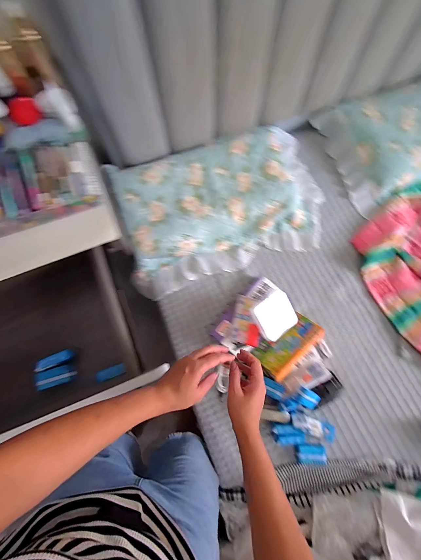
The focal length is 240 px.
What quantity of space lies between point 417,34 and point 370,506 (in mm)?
1336

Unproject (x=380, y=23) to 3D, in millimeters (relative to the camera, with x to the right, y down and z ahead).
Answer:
(488, -735, 700)

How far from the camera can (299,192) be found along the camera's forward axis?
0.883 meters

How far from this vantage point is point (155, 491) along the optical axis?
0.479 m

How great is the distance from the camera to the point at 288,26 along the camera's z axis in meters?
0.623

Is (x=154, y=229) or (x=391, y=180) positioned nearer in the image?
(x=154, y=229)

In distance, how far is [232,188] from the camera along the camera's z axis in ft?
2.588

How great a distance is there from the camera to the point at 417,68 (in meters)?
0.867

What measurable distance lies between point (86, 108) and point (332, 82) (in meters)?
0.776

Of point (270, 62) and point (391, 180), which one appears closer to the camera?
point (270, 62)

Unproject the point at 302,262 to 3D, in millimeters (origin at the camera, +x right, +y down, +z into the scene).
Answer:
(310, -58, 829)

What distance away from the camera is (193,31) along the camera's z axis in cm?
56.3

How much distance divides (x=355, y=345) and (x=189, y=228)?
633mm

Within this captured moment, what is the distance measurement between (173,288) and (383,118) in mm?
941

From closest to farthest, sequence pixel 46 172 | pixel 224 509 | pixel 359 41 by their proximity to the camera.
1. pixel 46 172
2. pixel 224 509
3. pixel 359 41

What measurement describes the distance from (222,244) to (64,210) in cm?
44.7

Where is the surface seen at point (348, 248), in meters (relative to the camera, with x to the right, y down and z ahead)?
(0.473, -0.110, 0.840)

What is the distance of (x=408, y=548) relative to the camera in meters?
0.502

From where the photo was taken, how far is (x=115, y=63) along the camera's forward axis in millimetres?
565

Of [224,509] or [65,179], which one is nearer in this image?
[65,179]

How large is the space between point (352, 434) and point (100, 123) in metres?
1.126

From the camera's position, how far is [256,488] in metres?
0.363

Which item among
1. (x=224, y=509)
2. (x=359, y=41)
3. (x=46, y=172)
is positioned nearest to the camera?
(x=46, y=172)
